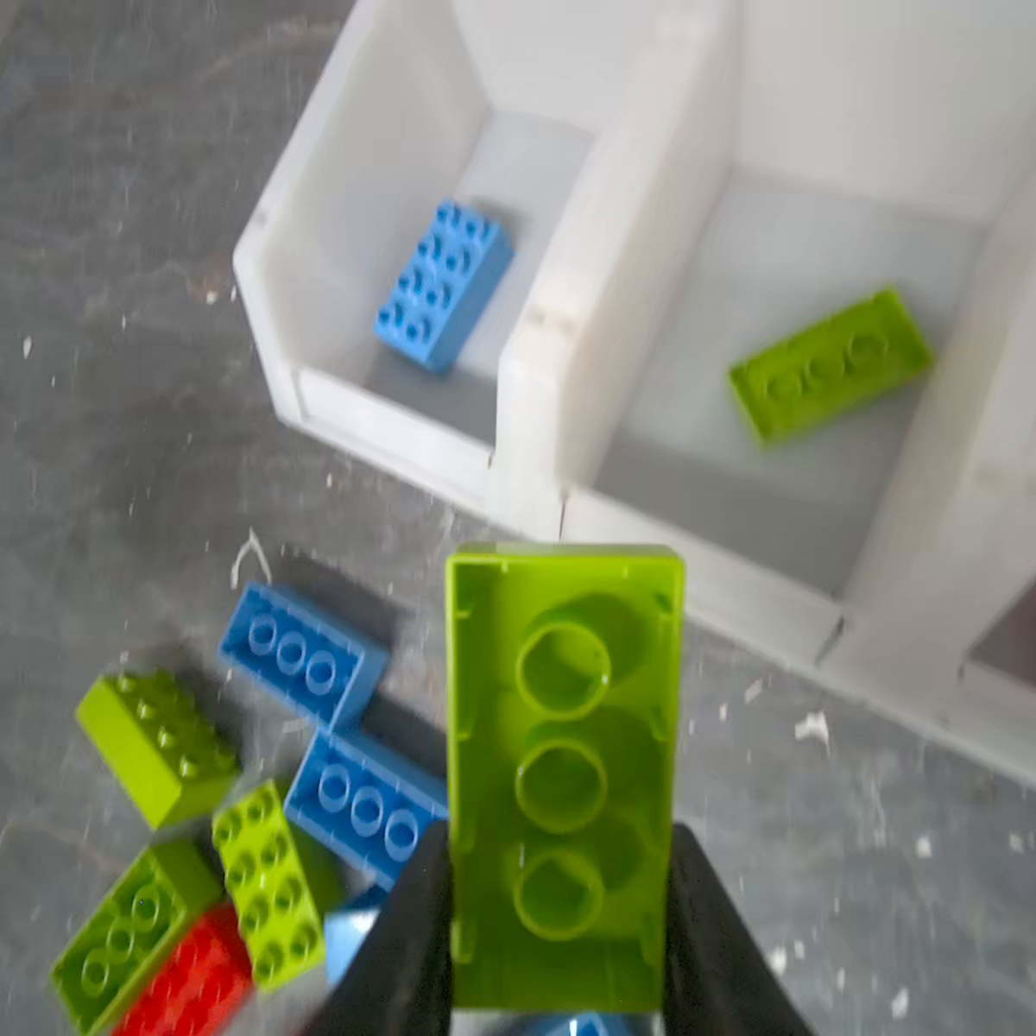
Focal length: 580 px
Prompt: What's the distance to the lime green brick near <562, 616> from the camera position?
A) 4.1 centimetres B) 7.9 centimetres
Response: B) 7.9 centimetres

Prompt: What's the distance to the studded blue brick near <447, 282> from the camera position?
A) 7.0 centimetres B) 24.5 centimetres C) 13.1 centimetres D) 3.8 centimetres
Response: B) 24.5 centimetres

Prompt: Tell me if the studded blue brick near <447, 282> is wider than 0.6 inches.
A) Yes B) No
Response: A) Yes

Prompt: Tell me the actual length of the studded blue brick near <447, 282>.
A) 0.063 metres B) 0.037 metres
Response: A) 0.063 metres

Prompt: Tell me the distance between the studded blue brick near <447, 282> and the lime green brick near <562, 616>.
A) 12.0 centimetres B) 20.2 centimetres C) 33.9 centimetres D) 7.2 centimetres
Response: B) 20.2 centimetres

